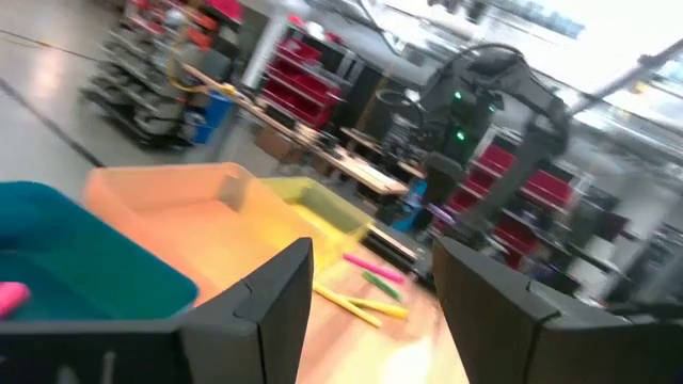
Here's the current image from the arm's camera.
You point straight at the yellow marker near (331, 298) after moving 3.0 centimetres to the left and 25.3 centimetres down.
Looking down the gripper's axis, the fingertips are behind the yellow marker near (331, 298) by 32.0 centimetres.
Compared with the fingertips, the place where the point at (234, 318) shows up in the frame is lower.
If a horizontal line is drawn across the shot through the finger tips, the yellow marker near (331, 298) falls below it.
